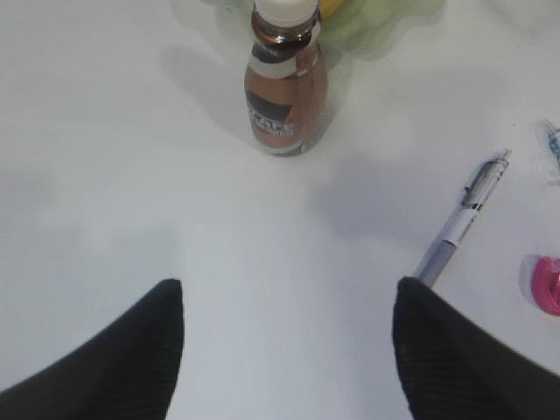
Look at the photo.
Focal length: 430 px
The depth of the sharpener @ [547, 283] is 12 inches.
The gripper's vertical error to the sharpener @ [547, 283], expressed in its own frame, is 4 inches down.
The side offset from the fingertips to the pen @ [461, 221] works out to 5 inches right.
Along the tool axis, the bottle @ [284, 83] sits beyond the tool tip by 6 inches.
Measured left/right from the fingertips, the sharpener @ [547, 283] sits 7 inches right.
